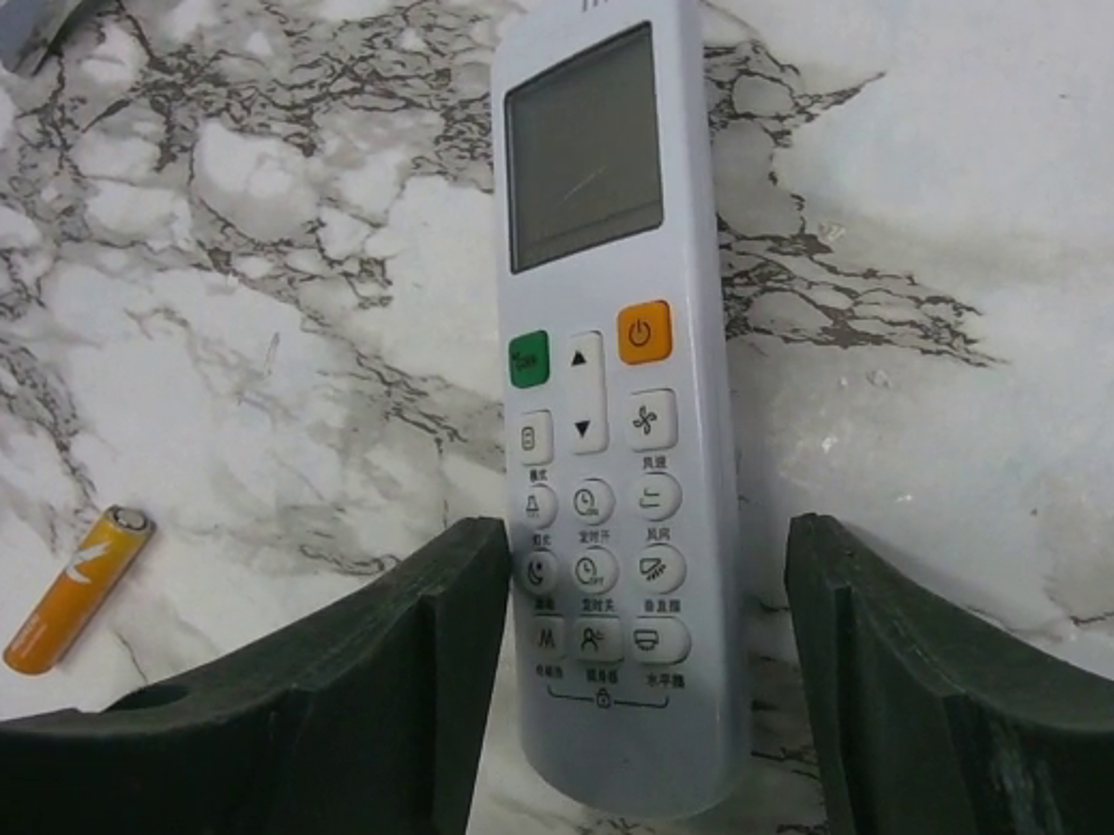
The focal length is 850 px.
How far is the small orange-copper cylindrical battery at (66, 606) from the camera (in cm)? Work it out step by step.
Physical size ≈ 4.4 cm
Edges: (19, 671), (136, 511)
Size in pixels = √((136 - 19)² + (671 - 511)²) = 198 px
Distance from the camera = focal length · physical size / size in pixels = 850 · 4.4 / 198 = 18.9 cm
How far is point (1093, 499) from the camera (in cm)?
14.2
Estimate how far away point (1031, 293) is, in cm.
14.8
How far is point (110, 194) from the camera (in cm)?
20.5
